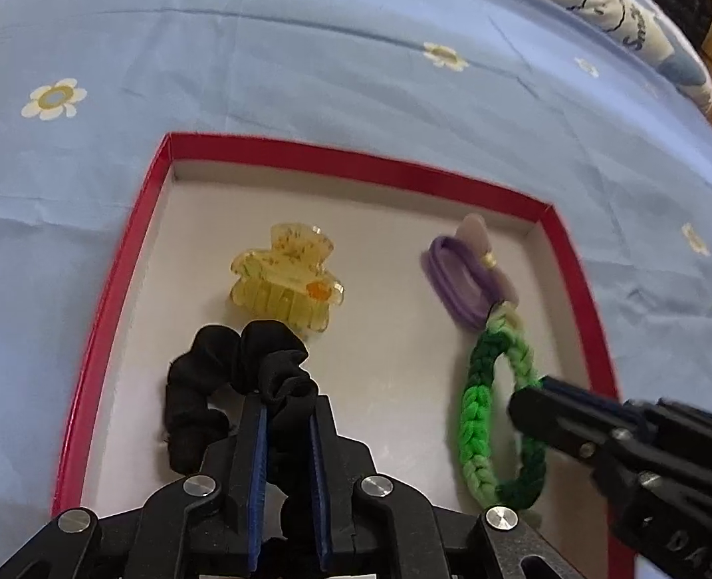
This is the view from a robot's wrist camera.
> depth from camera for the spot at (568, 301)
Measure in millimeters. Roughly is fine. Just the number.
196
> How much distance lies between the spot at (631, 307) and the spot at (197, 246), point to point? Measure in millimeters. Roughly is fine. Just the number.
271
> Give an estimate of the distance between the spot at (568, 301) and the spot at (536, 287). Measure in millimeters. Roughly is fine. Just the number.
22
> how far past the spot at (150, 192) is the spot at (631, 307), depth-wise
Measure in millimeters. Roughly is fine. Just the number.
84
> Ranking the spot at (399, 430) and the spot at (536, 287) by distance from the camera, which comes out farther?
spot at (536, 287)
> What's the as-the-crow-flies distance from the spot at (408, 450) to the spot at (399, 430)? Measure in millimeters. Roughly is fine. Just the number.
9
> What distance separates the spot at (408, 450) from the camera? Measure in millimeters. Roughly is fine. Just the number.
148
